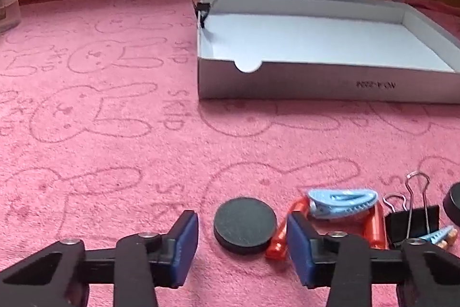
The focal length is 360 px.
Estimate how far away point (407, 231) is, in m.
0.177
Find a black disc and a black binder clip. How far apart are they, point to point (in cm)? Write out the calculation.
Black disc: pixel (245, 225), depth ≈ 18.2 cm
Black binder clip: pixel (412, 221), depth ≈ 17.8 cm
Offset across the image ≈ 9.2 cm
Depth offset = 18.2 − 17.8 = 0.4 cm
Total distance = √(offset across the image² + depth offset²) = √(9.2² + 0.4²) = 9.2 cm
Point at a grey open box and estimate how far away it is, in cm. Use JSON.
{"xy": [342, 85], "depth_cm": 28.4}
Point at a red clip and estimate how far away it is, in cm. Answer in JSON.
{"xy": [376, 226], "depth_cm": 17.9}
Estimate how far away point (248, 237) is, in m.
0.176
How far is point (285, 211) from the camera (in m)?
0.198
